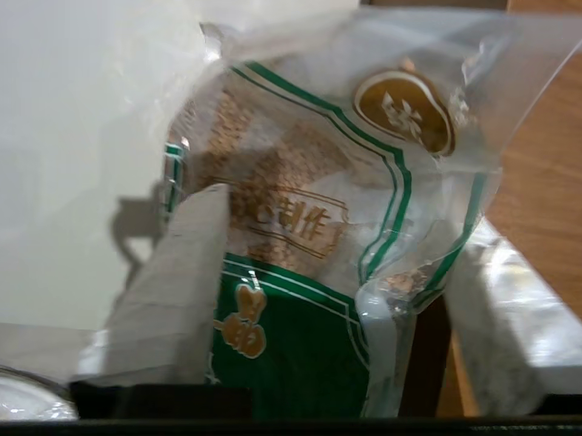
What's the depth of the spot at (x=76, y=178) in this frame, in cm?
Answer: 24.0
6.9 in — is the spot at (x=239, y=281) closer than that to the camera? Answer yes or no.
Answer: yes
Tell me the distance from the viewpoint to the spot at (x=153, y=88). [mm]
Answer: 245
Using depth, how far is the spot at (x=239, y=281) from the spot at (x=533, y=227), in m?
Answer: 0.093
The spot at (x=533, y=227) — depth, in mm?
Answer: 121
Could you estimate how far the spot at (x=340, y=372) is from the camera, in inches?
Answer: 3.5
